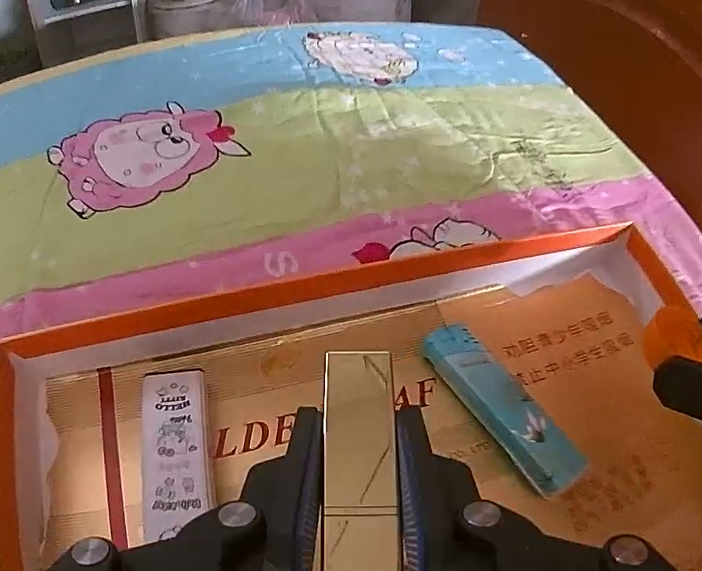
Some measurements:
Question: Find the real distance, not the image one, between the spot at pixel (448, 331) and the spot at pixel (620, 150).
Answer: around 10.1 in

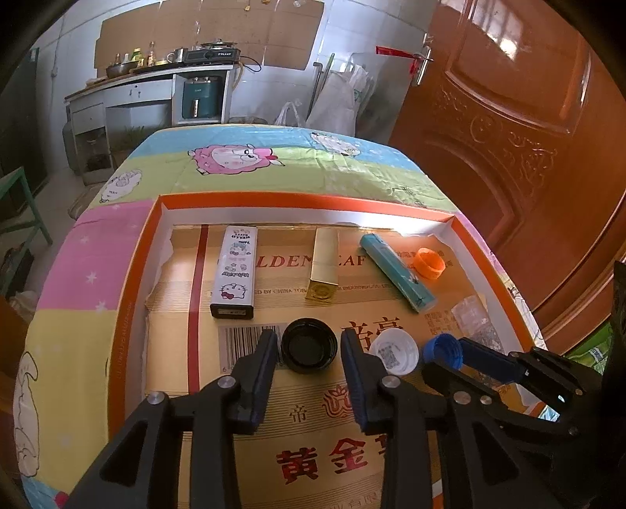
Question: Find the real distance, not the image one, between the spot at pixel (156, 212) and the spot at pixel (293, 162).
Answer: around 8.1 in

